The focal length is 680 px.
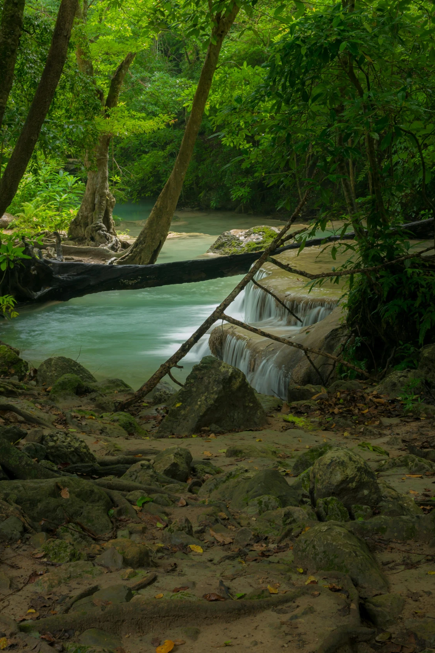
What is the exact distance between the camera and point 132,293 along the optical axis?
19114 millimetres

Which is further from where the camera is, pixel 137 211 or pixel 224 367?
pixel 137 211

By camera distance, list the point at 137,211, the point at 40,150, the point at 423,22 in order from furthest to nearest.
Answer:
the point at 137,211 > the point at 40,150 > the point at 423,22

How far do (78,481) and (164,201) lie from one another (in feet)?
44.2

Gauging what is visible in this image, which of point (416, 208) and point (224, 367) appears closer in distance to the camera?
point (224, 367)

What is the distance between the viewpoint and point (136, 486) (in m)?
4.83

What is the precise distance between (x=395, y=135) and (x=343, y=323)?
3.97 metres

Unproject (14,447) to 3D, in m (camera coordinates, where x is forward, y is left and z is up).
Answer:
(4.49, 1.34, -0.80)

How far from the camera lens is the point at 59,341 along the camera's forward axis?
13880 mm

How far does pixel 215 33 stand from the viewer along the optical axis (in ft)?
47.1

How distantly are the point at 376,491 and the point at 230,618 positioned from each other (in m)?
1.65

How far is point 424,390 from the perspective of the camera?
795 cm

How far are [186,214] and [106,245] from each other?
1549cm

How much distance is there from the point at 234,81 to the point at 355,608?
50.8ft

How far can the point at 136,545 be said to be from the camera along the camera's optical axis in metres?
3.89

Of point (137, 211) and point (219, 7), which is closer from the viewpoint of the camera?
point (219, 7)

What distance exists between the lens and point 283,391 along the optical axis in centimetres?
1002

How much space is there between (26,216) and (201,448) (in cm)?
813

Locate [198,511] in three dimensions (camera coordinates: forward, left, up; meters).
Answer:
(4.61, 0.13, -1.22)

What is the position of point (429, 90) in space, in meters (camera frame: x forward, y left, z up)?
(6.43, -2.02, 2.26)

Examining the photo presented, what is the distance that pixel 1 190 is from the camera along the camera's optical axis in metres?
8.89

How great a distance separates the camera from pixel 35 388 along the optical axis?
8.53 metres

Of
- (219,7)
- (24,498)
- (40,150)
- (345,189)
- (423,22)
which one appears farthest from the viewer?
(40,150)
